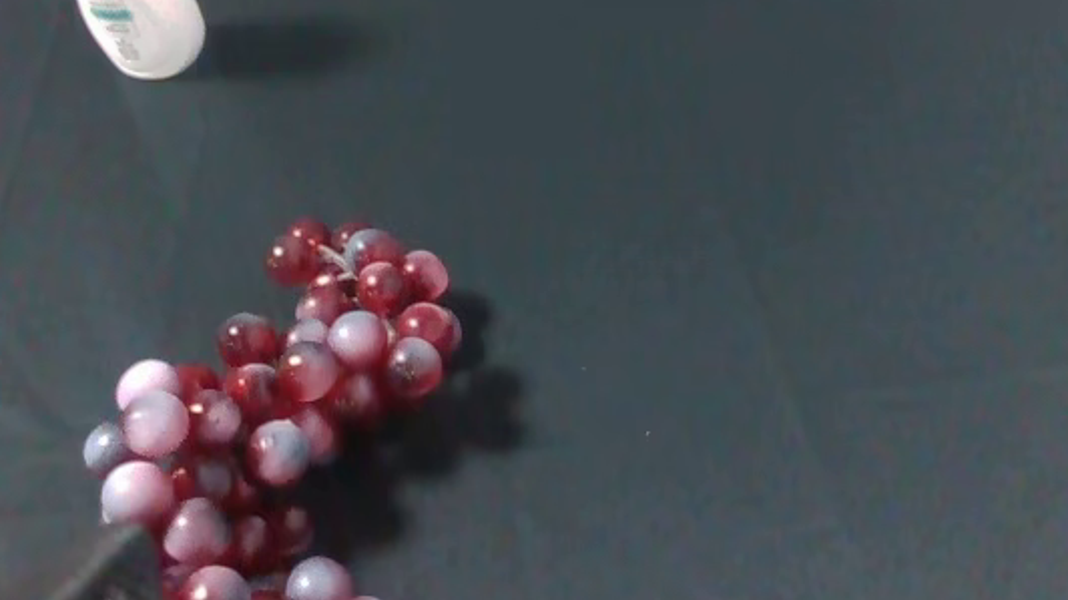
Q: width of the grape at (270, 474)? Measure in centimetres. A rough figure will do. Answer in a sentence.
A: The grape at (270, 474) is roughly 2 cm across.
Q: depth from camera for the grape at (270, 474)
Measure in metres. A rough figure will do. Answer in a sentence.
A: Measured from the camera, the grape at (270, 474) is 0.38 m away.
